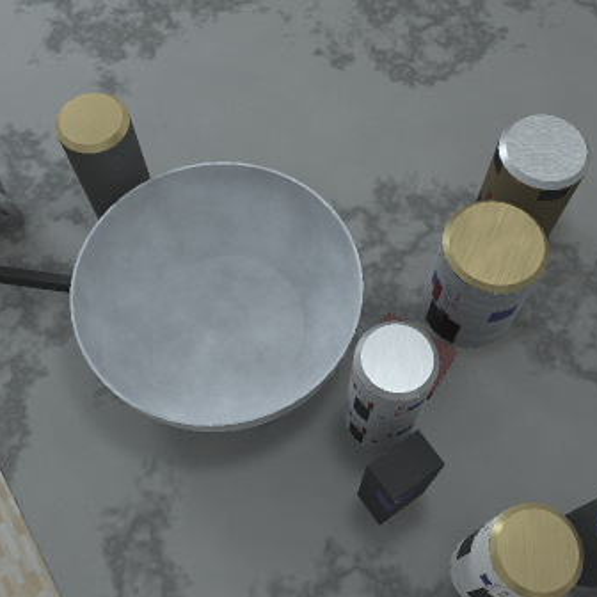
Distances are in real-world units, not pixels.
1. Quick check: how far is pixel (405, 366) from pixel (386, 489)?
0.08 m
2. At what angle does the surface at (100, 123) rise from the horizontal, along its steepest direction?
0 degrees
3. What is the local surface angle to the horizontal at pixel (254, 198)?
67 degrees
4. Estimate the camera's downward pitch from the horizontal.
65 degrees
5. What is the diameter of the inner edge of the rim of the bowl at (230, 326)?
0.21 m
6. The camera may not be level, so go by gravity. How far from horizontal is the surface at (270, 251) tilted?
39 degrees
